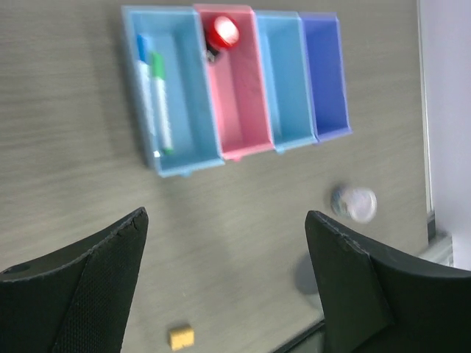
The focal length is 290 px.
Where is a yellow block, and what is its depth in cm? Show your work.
Location: (182, 337)
Edges: (170, 340), (194, 335)
Size in pixels = sqrt((194 - 170)^2 + (340 - 335)^2) = 25 px
Real size ≈ 3.3 cm
Depth = focal length * real size / size in pixels = 290 * 3.3 / 25 = 38.3 cm
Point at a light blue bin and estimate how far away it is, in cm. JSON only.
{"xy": [171, 31], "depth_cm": 34.8}
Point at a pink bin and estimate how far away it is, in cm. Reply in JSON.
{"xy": [236, 84], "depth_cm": 40.6}
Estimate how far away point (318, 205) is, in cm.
52.5
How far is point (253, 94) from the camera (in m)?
0.377
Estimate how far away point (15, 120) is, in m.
0.297
